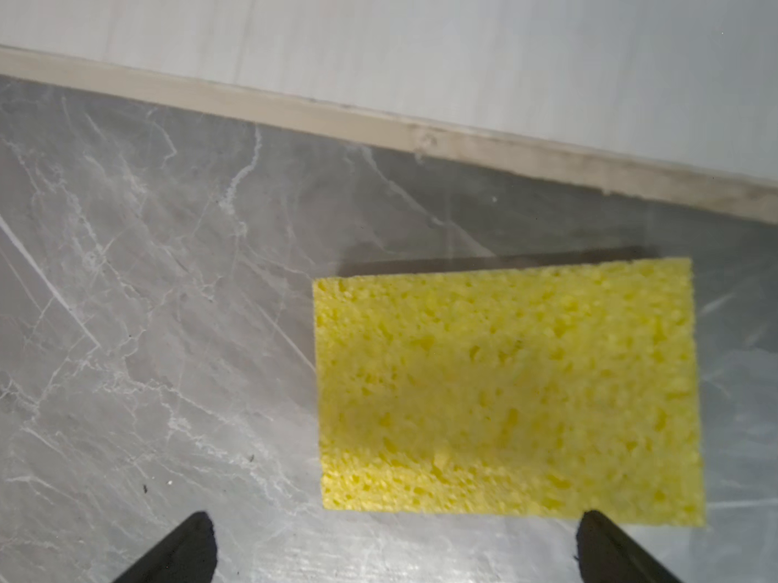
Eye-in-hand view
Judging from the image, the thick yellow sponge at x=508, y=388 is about 0.122 m long.
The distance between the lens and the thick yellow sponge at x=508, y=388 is 0.124 m.
